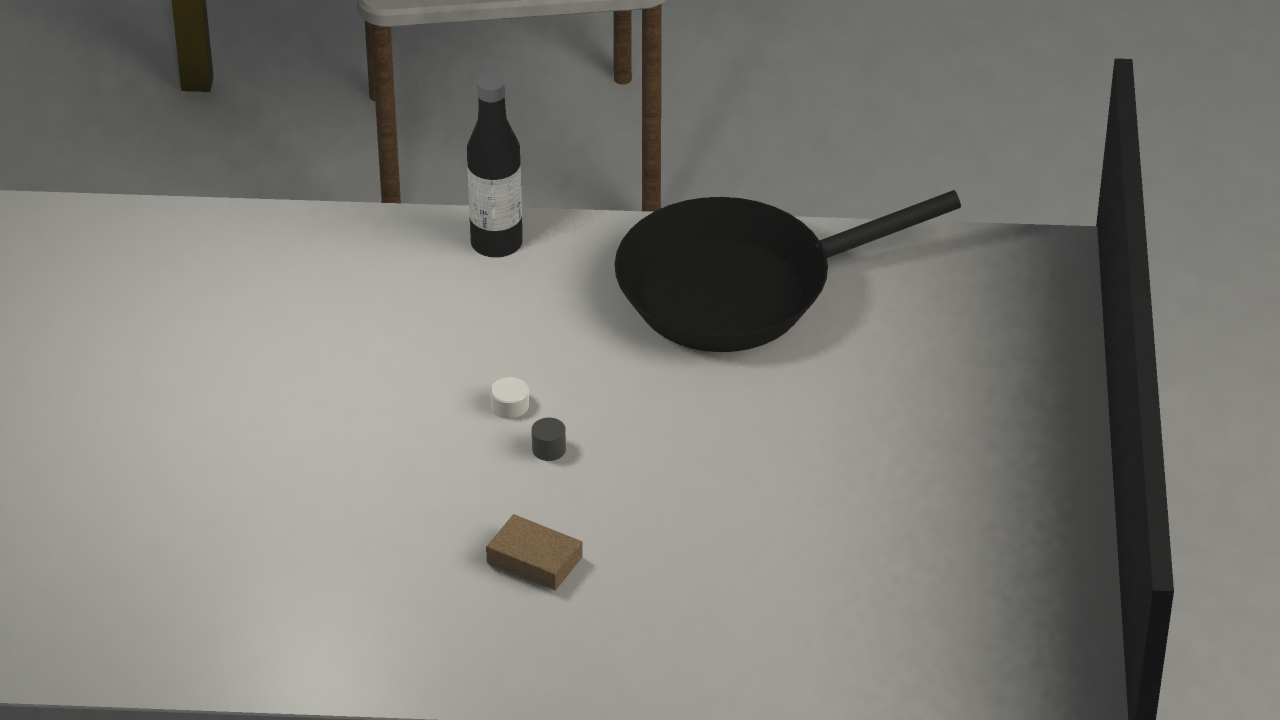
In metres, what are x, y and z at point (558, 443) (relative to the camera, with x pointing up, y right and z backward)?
(-0.090, -0.087, -3.920)

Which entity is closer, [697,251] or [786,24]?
[697,251]

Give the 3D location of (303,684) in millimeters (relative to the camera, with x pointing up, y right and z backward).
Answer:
(-328, -340, -3693)

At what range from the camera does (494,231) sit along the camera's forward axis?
4.155 meters

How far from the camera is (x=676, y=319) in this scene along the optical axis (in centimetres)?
409.6

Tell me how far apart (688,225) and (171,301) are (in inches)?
23.42

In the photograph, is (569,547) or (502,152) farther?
(502,152)

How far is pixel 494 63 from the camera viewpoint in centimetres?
570.7

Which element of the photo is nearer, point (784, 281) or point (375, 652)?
point (375, 652)

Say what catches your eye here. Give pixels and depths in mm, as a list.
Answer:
- bottle (494,175): 4099 mm
- box (534,552): 3796 mm

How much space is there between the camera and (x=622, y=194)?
547.1 centimetres

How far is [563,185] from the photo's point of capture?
5.486m

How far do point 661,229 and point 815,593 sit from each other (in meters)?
0.574

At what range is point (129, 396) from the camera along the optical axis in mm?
4009

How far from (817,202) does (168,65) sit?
1056 millimetres

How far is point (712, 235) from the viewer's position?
4.197 m

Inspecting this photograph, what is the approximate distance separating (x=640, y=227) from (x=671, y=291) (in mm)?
85

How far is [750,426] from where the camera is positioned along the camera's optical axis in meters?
3.973
